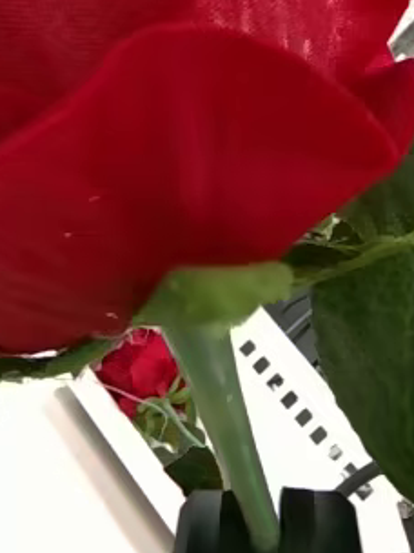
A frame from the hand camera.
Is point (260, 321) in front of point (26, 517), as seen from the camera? no
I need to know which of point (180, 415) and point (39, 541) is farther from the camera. point (180, 415)
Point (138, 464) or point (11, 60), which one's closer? point (11, 60)
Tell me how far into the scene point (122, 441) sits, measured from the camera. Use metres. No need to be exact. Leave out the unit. 0.63
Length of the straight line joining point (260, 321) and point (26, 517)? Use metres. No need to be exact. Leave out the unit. 0.38
